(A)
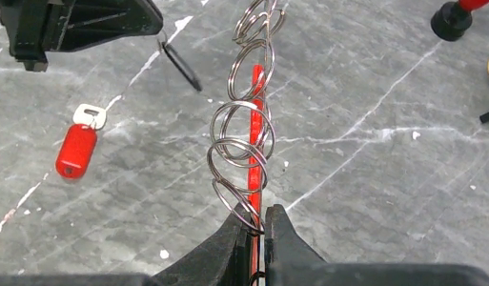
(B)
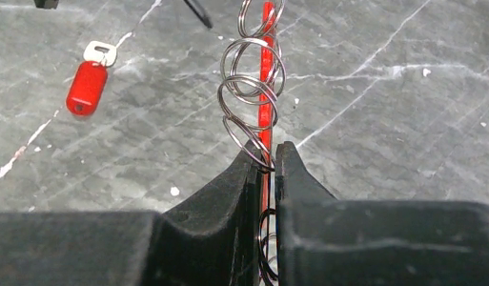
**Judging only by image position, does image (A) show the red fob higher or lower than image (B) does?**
lower

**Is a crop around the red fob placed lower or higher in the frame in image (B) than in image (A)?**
higher

